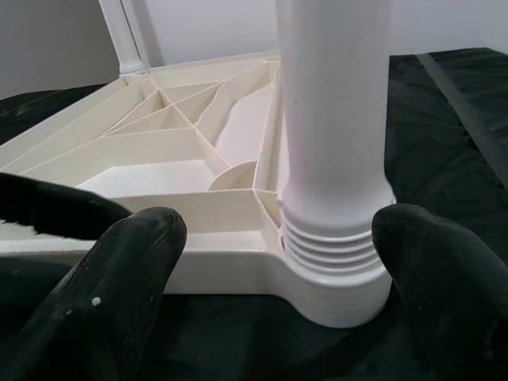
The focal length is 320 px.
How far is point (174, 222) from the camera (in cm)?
9.4
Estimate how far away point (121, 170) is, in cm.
29.1
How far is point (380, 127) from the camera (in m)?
0.112
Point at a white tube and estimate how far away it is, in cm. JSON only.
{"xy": [334, 40], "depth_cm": 9.5}
